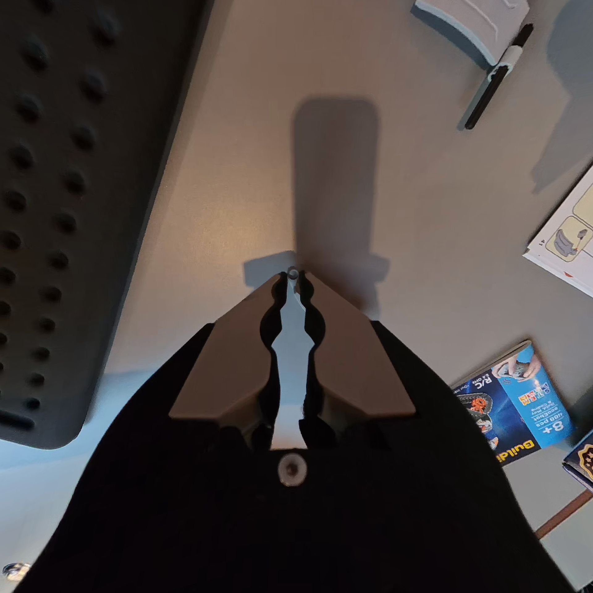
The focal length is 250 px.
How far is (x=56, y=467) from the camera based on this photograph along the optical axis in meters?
0.214

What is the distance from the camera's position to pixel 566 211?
0.165m

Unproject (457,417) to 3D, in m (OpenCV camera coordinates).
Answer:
(0.041, 0.031, 0.063)

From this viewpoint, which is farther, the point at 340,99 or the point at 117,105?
the point at 340,99

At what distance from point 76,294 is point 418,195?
0.214 m

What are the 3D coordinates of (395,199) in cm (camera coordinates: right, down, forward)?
(6.3, -6.1, 15.7)

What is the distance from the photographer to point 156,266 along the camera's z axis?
0.162m

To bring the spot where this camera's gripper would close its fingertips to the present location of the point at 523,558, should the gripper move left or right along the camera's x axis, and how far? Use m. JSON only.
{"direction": "right", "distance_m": 0.040}

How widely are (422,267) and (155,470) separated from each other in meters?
0.179

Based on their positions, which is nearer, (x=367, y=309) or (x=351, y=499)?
(x=351, y=499)

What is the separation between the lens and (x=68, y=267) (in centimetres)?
13.7

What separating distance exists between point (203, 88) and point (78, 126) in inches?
2.48

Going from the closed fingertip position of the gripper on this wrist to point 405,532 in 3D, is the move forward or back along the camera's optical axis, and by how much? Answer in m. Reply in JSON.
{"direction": "back", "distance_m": 0.111}

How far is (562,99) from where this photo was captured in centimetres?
14.4

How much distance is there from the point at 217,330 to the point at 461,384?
0.213 m

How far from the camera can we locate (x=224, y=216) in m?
0.154

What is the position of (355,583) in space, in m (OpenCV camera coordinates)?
(0.009, 0.043, 0.038)

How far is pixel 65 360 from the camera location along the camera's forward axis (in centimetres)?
15.8

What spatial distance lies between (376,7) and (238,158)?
0.329ft

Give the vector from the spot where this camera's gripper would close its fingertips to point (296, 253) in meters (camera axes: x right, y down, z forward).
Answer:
(0.002, -0.016, 0.012)

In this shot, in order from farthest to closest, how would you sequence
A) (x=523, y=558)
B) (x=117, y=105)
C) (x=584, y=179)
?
1. (x=584, y=179)
2. (x=117, y=105)
3. (x=523, y=558)

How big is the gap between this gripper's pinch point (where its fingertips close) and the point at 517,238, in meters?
0.157

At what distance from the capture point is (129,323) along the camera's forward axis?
17.4cm

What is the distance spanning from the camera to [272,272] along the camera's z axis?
0.169m

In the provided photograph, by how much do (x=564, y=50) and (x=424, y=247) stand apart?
122 mm

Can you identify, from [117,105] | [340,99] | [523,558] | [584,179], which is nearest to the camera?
[523,558]

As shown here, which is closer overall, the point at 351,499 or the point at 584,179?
the point at 351,499
